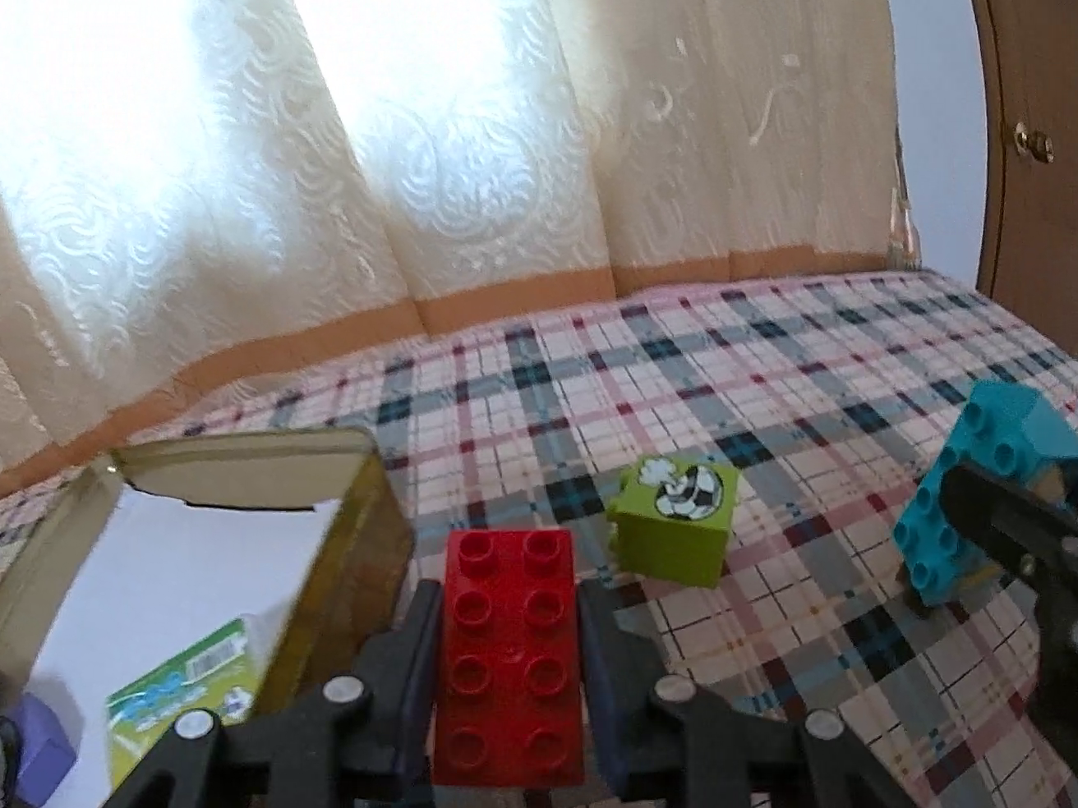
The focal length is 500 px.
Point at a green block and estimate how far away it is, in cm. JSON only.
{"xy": [675, 523], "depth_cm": 15.3}
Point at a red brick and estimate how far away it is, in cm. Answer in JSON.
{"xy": [511, 658], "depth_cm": 10.0}
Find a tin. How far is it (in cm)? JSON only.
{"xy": [357, 530], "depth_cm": 15.6}
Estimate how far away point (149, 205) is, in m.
0.266
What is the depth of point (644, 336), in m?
0.313
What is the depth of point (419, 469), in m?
0.246
